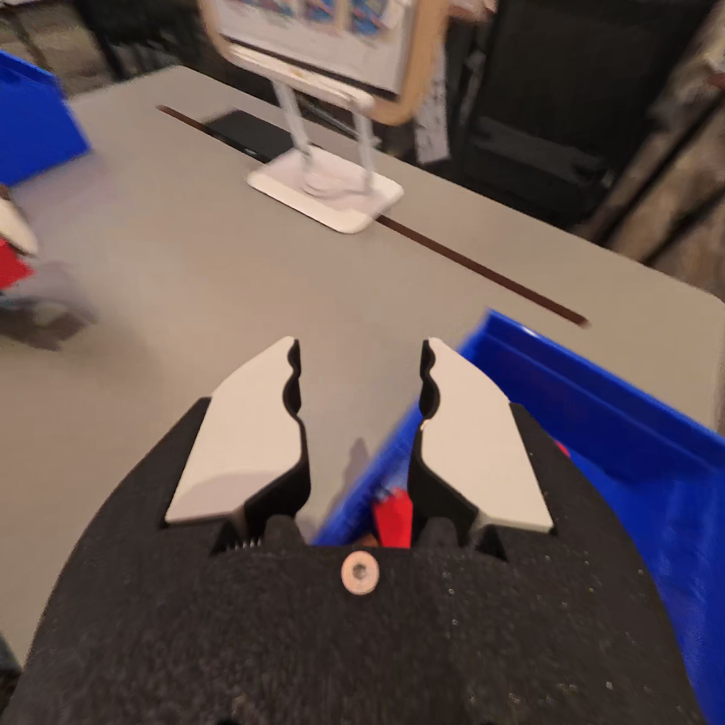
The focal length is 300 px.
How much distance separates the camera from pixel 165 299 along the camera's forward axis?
39.3 cm

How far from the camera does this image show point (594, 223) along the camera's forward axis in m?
1.70

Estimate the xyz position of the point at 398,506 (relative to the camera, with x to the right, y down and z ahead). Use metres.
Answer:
(0.028, 0.109, 0.230)

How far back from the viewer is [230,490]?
6.5 cm

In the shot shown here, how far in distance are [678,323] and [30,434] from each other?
0.77 meters

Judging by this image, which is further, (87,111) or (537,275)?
(87,111)

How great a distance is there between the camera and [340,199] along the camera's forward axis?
1.666 feet

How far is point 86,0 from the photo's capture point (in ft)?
3.06

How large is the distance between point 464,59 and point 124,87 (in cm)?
137.7

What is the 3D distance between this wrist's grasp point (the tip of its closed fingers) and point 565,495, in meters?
0.10

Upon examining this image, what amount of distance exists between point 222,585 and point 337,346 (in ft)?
1.07

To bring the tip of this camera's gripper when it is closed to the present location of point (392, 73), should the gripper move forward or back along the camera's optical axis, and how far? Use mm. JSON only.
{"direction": "forward", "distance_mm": 177}

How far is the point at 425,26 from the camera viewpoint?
11.20 inches

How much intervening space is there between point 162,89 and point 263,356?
0.94 m

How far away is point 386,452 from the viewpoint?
0.20m

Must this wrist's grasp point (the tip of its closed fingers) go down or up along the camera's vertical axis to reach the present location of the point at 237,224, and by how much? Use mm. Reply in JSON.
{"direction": "up", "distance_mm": 204}

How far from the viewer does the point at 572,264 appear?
17.91 inches

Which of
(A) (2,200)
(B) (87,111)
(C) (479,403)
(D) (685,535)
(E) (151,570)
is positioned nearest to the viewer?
(E) (151,570)

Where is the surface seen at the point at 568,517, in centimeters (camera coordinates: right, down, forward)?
(4.2, 3.1, 6.1)

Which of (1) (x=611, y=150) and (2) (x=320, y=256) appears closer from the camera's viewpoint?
(2) (x=320, y=256)

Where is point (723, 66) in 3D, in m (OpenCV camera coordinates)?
(1.083, -0.889, 0.912)

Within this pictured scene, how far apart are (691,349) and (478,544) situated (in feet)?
1.67

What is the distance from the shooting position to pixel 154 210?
48.0cm

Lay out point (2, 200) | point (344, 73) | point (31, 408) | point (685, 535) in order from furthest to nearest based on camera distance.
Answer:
1. point (344, 73)
2. point (31, 408)
3. point (2, 200)
4. point (685, 535)

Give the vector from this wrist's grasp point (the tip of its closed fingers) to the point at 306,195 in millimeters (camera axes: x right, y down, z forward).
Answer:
(-94, -271, 366)

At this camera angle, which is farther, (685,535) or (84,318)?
(84,318)

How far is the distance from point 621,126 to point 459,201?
0.67 m
